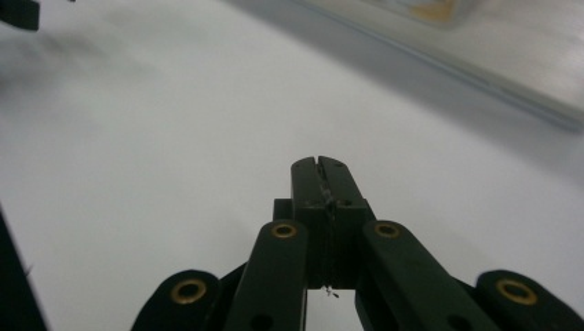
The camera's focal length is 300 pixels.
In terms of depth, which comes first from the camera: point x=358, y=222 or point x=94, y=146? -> point x=358, y=222
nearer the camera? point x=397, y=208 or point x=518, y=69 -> point x=397, y=208
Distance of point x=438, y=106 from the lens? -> 21.8cm
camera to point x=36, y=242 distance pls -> 19.2cm
